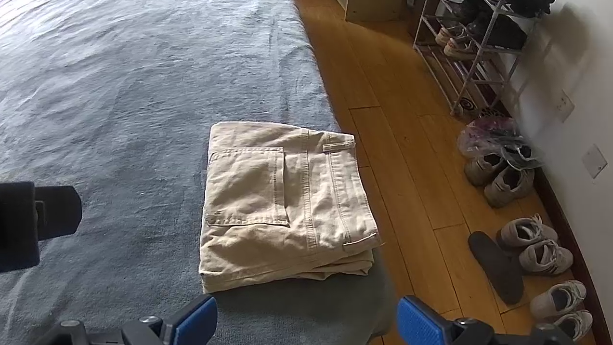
Query: Which one is farther, camera-wise: the grey-blue blanket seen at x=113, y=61 or the beige trousers? Answer in JSON.
Result: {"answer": "grey-blue blanket"}
Query: Does the beige trousers measure wider than 10 centimetres across? Answer in JSON.
Result: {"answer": true}
